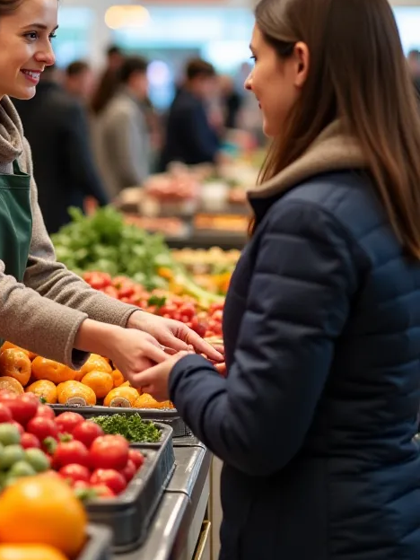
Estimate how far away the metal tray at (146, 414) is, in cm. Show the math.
Opposite edges: (50, 405), (192, 436)
Physical span: about 34.2 cm
Span in pixels = sqrt((192 - 50)^2 + (436 - 405)^2) = 145 px
Focal length: about 1130 px
Depth = focal length * physical span / span in pixels = 1130 * 34.2 / 145 = 266.5 cm
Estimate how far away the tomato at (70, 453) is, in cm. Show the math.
Opposite edges: (52, 455), (89, 455)
Physical span: about 6.6 cm
Span in pixels = 89 - 52 = 37 px
Depth = focal length * physical span / span in pixels = 1130 * 6.6 / 37 = 201.6 cm
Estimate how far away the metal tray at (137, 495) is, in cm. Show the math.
Opposite edges: (170, 428), (91, 522)
Physical span: about 20.9 cm
Span in pixels = sqrt((170 - 91)^2 + (522 - 428)^2) = 123 px
Depth = focal length * physical span / span in pixels = 1130 * 20.9 / 123 = 192.0 cm
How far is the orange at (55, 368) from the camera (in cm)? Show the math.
Opposite edges: (31, 368), (80, 375)
Physical span: about 13.2 cm
Span in pixels = sqrt((80 - 31)^2 + (375 - 368)^2) = 49 px
Depth = focal length * physical span / span in pixels = 1130 * 13.2 / 49 = 304.4 cm
